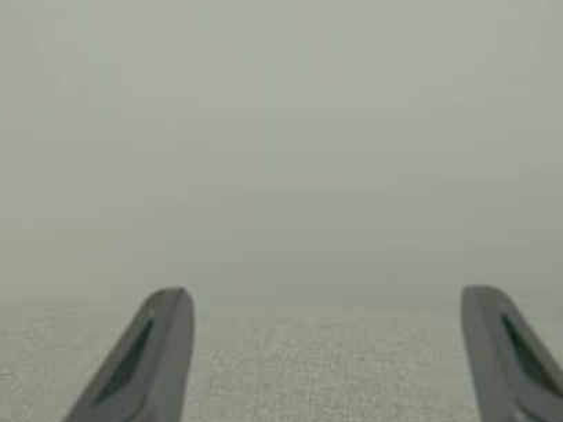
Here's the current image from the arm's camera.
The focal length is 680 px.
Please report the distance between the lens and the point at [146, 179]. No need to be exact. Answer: Roughly 0.76 m from the viewpoint.
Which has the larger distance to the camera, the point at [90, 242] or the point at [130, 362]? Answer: The point at [90, 242] is more distant.
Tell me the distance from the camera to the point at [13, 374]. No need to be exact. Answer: It's about 0.37 m away.
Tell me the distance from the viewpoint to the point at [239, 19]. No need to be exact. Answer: 0.68 m from the camera.
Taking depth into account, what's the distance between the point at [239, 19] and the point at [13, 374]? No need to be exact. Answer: I get 0.43 m.
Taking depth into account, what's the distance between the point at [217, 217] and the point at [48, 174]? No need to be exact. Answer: The distance is about 0.19 m.
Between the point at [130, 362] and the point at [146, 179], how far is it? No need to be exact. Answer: ~0.68 m
